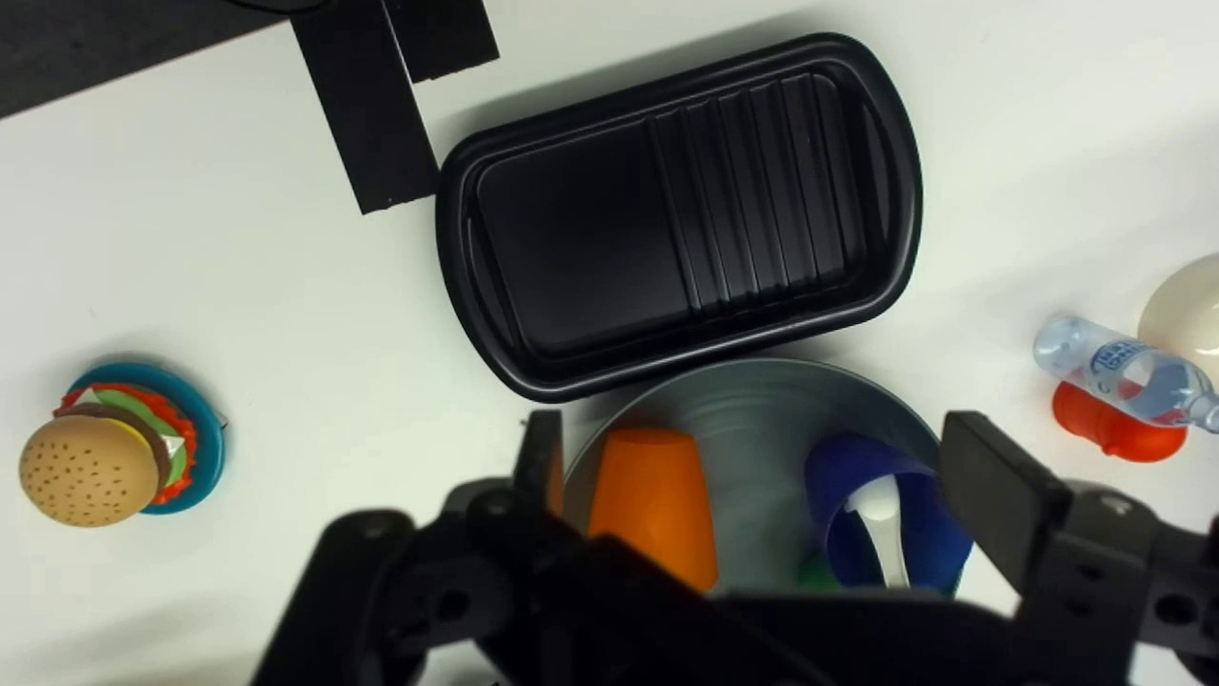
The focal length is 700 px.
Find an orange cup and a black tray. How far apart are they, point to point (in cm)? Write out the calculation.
Orange cup: at (656, 506), depth ≈ 37.3 cm
Black tray: at (590, 237), depth ≈ 39.3 cm
Difference in the image plane ≈ 15.1 cm
Depth difference = 39.3 − 37.3 = 2.0 cm
Distance = √(difference in the image plane² + depth difference²) = √(15.1² + 2.0²) = 15.2 cm
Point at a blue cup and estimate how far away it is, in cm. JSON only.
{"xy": [843, 476], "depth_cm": 37.1}
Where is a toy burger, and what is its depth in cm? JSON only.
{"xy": [89, 471], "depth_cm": 37.1}
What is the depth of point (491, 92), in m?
0.38
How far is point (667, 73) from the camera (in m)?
0.37
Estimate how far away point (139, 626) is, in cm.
47.2
